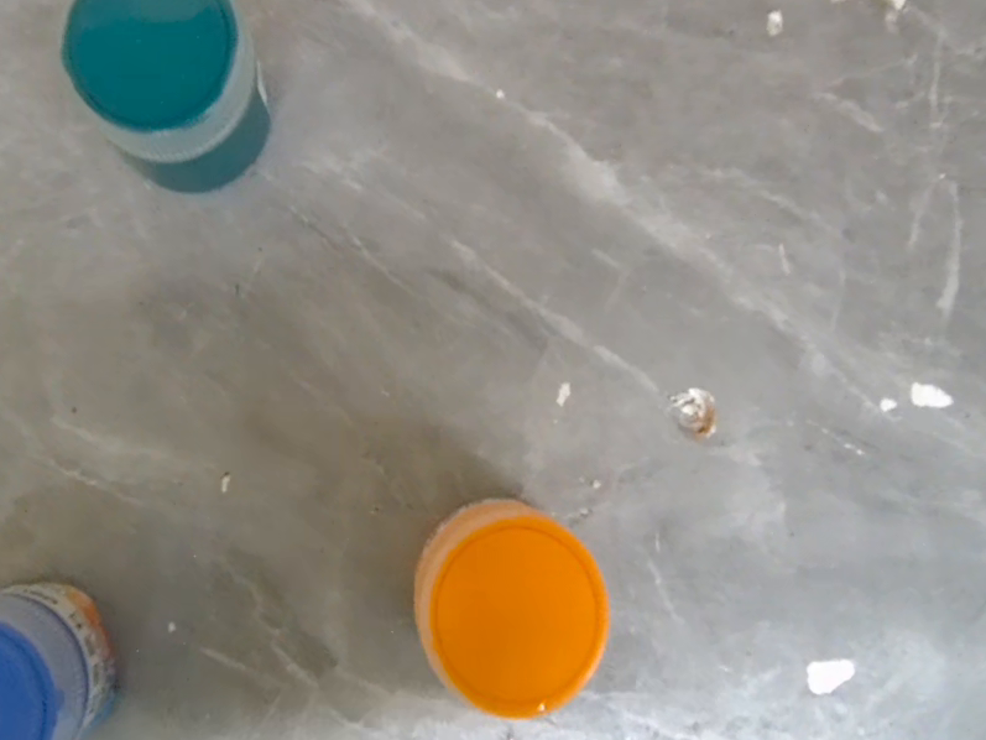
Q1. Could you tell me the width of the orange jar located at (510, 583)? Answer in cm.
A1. 3.5

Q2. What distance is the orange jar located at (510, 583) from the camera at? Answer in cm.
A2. 14.3

